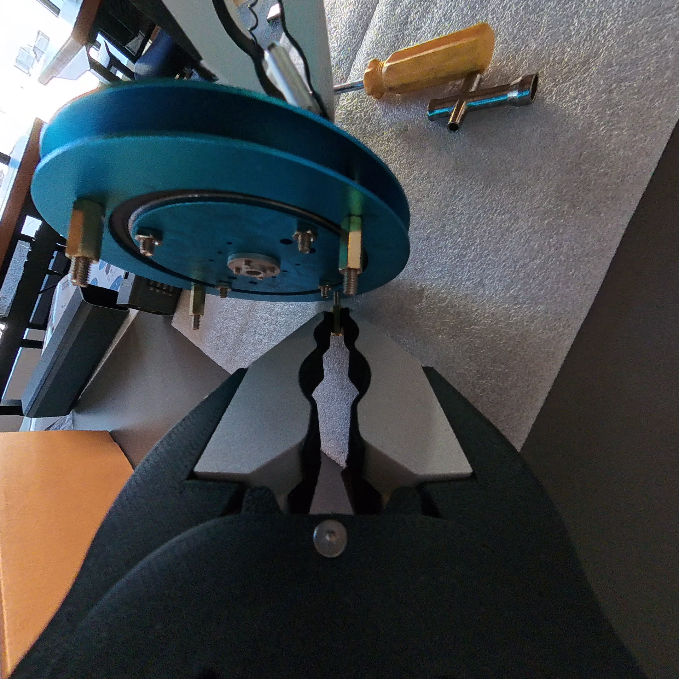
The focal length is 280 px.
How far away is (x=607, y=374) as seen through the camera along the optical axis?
9.4cm

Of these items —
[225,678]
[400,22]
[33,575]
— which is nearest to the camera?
[225,678]

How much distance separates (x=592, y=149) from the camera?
0.351ft

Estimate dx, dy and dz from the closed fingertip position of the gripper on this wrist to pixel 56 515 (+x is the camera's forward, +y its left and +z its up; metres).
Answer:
(0.032, 0.183, -0.128)

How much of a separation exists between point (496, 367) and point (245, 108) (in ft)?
0.37

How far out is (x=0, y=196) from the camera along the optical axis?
3.410 feet

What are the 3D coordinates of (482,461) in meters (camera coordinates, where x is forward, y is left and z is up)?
(0.067, -0.034, -0.028)

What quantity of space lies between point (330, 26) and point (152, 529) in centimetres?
31.8

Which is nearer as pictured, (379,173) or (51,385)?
(379,173)

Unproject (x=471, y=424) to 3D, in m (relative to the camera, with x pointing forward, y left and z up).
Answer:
(0.075, -0.035, -0.023)

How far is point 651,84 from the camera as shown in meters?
0.10

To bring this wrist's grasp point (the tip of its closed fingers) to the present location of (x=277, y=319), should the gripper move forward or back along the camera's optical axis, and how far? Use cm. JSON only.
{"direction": "forward", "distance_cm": 3.5}

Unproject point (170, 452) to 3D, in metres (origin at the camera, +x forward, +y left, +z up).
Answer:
(0.069, 0.041, -0.027)

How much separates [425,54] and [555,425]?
0.580 ft

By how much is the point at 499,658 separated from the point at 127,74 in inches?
90.15

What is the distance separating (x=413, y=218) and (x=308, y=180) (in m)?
0.09

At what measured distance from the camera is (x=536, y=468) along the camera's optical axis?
0.327 feet

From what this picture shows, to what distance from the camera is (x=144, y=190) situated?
7.1 centimetres

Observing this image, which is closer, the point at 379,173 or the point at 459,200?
the point at 379,173

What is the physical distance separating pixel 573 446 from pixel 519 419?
0.054 feet

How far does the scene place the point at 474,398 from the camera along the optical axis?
0.373ft

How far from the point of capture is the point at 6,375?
101.9 centimetres

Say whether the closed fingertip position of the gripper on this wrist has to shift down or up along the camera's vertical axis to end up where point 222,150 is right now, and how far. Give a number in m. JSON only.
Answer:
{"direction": "up", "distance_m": 0.025}

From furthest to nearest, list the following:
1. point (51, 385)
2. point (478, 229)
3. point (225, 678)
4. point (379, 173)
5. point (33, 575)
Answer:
point (51, 385) > point (33, 575) > point (478, 229) > point (379, 173) > point (225, 678)

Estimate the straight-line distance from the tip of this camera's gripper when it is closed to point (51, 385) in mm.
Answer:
391

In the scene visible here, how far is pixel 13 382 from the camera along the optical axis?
2.25 meters

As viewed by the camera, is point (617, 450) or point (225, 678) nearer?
point (225, 678)
